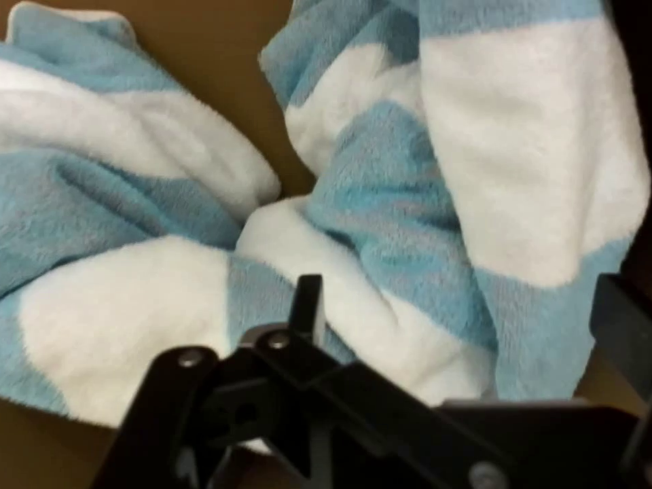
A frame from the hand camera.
> Is it the spot at pixel column 53, row 462 or the towel at column 392, row 218 that's farther from the camera?
Farther: the spot at pixel column 53, row 462
> Based on this photo, what's the distance between the towel at column 392, row 218 and the spot at pixel column 274, row 216 (cm)? Round it.
That's roughly 8 cm.
> Could you estimate how much farther the spot at pixel column 82, row 61 is from the camera than the spot at pixel column 96, row 243 (cm)? Round it.
That's about 5 cm.
